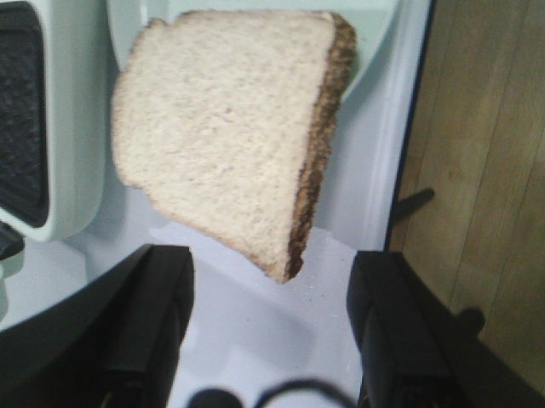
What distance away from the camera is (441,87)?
947mm

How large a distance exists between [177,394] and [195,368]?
0.117 ft

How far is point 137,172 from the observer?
9.19 inches

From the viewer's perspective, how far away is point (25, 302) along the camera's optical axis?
455 millimetres

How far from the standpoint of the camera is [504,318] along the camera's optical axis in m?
0.931

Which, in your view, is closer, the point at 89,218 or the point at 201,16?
the point at 201,16

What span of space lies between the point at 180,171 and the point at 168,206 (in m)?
0.021

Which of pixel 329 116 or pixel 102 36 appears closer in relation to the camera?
pixel 329 116

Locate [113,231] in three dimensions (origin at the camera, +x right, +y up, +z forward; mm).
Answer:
(-125, -37, 329)

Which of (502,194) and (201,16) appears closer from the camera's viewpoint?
(201,16)

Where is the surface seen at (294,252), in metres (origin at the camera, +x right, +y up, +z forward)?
(0.009, -0.028, 0.174)

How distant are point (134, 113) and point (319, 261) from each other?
5.12 inches

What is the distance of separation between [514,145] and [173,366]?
37.28 inches

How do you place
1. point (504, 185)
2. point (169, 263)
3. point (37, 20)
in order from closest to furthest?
point (169, 263), point (37, 20), point (504, 185)

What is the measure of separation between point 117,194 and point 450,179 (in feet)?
2.725

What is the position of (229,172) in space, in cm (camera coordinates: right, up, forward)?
(-2.0, 0.6, 19.2)

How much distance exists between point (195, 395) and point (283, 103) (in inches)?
8.88

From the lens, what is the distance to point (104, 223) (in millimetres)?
335

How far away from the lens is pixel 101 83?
268 mm

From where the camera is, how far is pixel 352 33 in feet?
0.524

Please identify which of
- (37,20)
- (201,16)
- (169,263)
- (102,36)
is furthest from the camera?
(102,36)

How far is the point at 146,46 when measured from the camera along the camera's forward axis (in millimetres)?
226

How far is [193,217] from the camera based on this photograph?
20.7 centimetres
